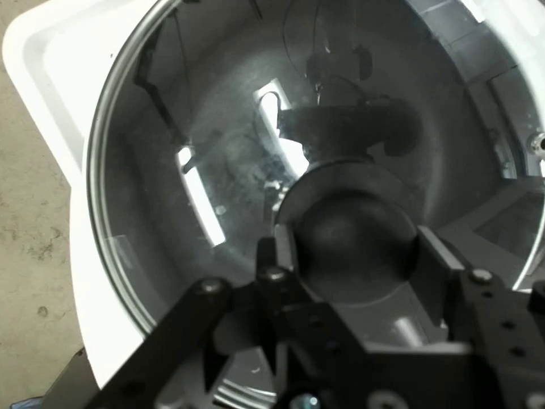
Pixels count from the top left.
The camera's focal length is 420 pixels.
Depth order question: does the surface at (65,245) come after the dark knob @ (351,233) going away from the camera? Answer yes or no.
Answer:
Yes.
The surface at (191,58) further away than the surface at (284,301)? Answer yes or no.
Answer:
Yes.
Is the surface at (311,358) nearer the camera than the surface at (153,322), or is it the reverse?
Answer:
The surface at (311,358).
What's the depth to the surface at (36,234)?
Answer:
114.1 cm.
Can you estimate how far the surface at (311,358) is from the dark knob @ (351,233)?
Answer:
7.5 cm.
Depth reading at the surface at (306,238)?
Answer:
15.8 cm.
